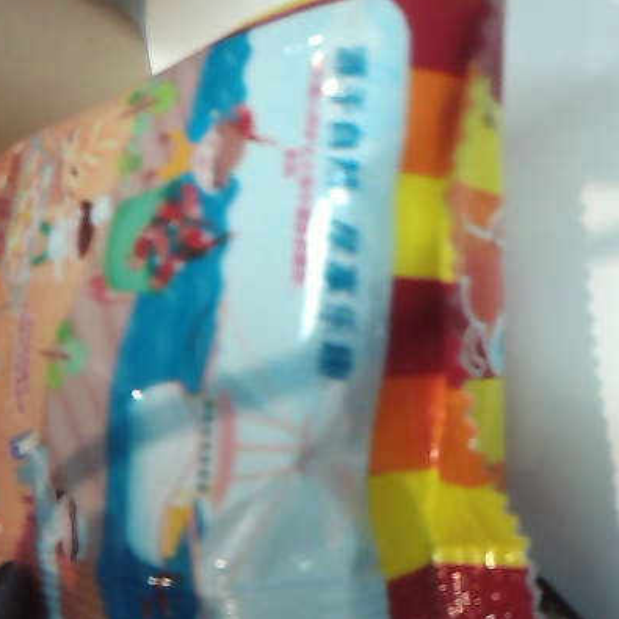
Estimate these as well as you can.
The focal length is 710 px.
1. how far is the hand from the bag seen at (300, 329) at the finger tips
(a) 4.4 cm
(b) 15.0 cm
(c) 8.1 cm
a
